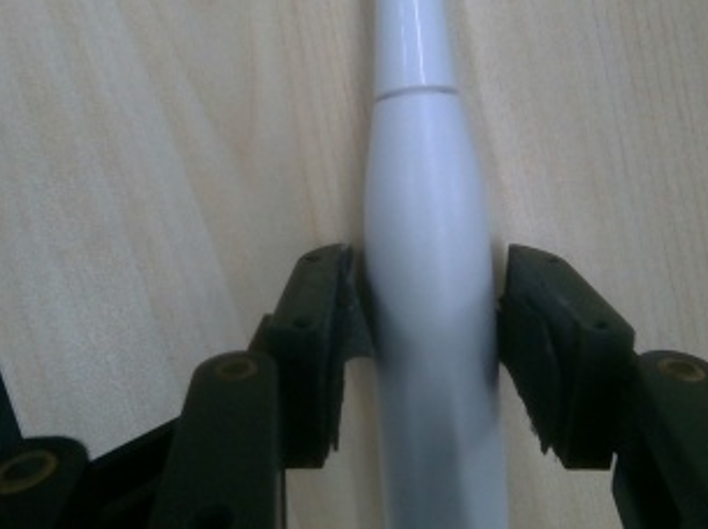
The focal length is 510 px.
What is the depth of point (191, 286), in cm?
11.3
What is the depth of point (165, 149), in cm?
10.8
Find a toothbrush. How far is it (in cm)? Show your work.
Pixel: (425, 233)
Opposite edges: (365, 255), (488, 247)
Apparent size = sqrt((488 - 365)^2 + (255 - 247)^2) = 123 px
True size ≈ 2.2 cm
Distance from the camera = focal length * true size / apparent size = 510 * 2.2 / 123 = 9.1 cm
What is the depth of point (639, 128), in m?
0.12
